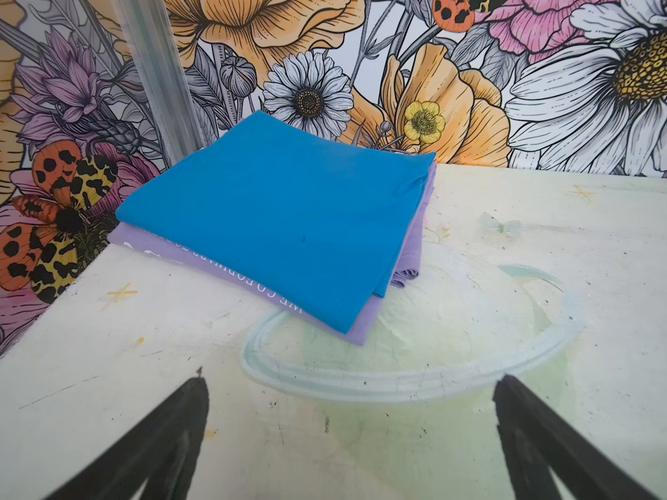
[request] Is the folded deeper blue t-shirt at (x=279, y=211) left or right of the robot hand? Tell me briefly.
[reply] In this image, the folded deeper blue t-shirt at (x=279, y=211) sits on the gripper's left.
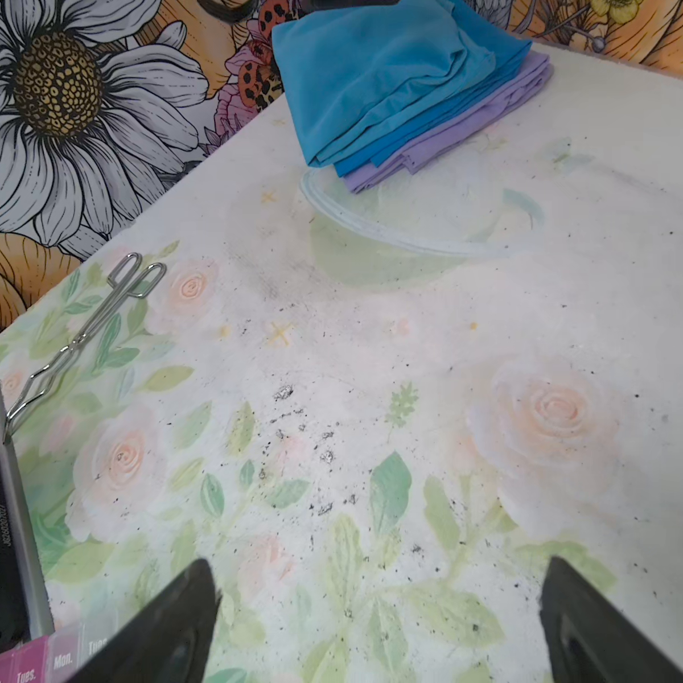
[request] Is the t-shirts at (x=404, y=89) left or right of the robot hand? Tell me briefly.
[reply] In this image, the t-shirts at (x=404, y=89) sits on the gripper's right.
